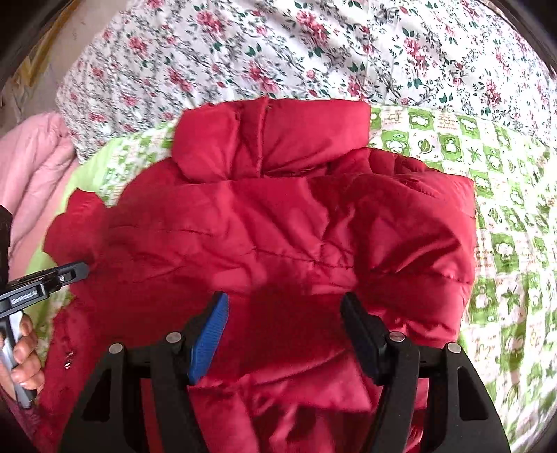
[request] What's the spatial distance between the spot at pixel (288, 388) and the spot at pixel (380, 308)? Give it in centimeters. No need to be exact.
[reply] 7
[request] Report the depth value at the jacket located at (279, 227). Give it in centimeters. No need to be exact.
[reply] 16
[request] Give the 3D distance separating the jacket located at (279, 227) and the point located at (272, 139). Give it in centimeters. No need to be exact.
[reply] 11
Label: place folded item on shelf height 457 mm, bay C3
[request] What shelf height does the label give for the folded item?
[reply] 457 mm
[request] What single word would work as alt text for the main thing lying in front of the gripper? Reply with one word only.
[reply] Jacket
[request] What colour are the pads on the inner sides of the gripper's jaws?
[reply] Blue
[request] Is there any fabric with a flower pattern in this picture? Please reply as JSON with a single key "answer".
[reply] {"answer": "yes"}
